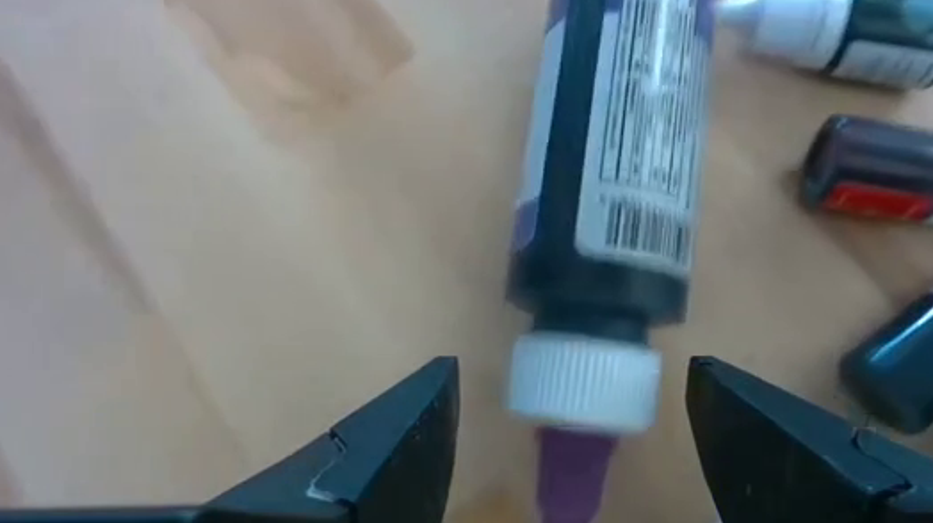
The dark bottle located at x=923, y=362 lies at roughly 0.105 m from the camera.
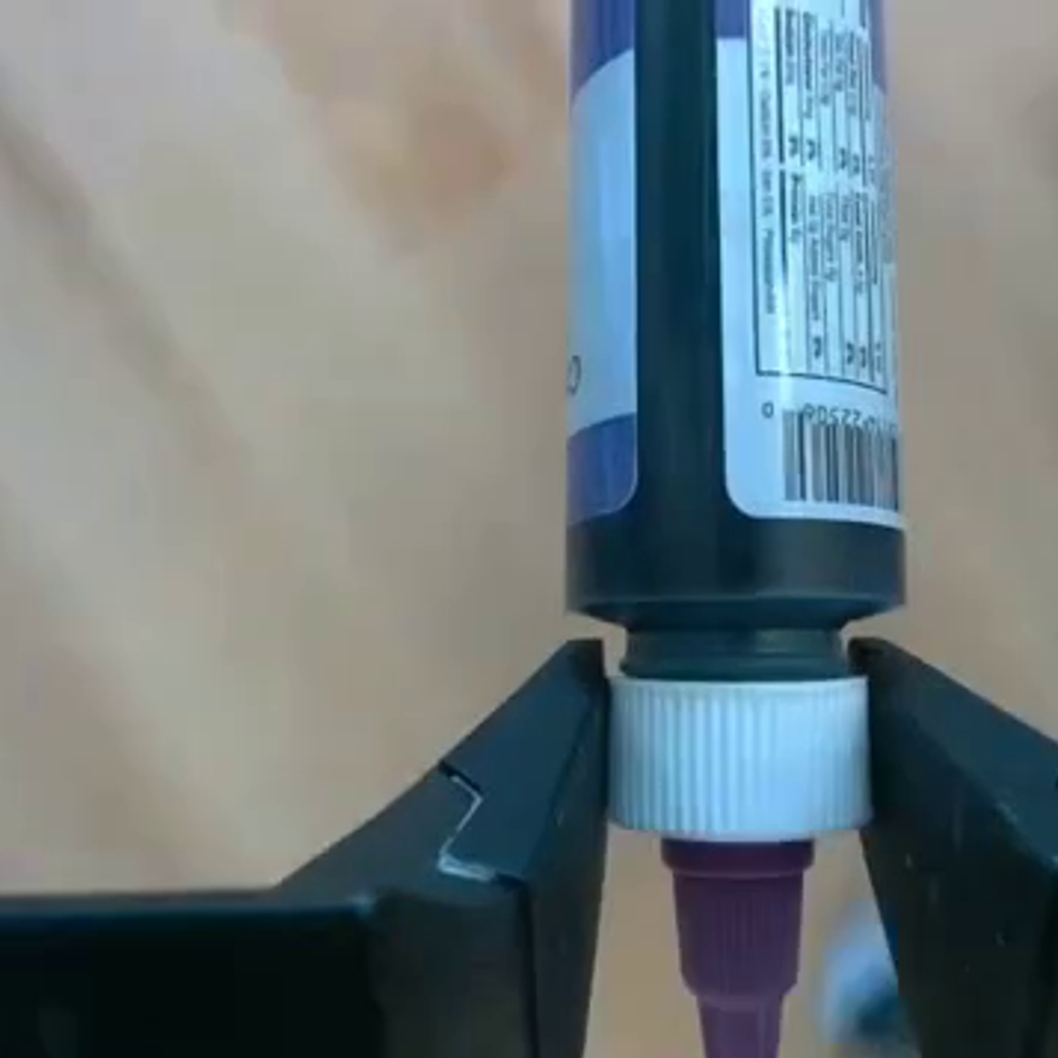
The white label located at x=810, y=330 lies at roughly 0.087 m from the camera.
